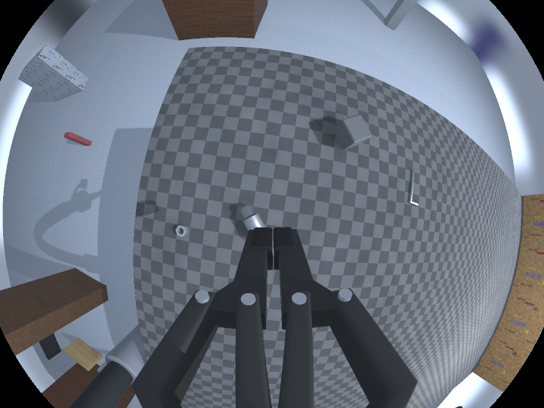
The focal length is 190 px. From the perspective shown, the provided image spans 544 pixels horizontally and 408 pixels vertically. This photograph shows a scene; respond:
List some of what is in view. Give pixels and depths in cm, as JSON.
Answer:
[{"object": "hex key", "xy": [412, 190], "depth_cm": 23.3}, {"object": "block", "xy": [352, 131], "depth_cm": 19.8}, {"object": "plug", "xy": [251, 217], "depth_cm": 20.0}, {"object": "nut", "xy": [178, 230], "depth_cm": 20.9}]

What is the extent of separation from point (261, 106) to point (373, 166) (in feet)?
0.576

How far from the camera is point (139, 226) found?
0.208m

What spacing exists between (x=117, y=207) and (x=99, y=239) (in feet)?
0.908

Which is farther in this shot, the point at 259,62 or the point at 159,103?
the point at 159,103

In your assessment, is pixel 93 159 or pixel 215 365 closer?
pixel 215 365

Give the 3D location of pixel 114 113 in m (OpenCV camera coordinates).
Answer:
(-1.054, -0.604, 0.819)

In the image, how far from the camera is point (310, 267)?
222 millimetres

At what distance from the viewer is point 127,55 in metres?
0.831

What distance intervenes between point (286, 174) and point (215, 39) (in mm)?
1340

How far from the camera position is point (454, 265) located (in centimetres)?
24.3

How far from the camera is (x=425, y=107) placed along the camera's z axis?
249 millimetres

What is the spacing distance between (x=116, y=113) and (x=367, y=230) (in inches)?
57.01

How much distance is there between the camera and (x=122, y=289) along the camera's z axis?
0.790 m

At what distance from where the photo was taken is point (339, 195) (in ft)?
0.746

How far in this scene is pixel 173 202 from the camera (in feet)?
0.699

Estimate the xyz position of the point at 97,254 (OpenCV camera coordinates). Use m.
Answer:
(-1.112, 0.321, 0.784)

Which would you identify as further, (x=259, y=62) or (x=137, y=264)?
(x=259, y=62)
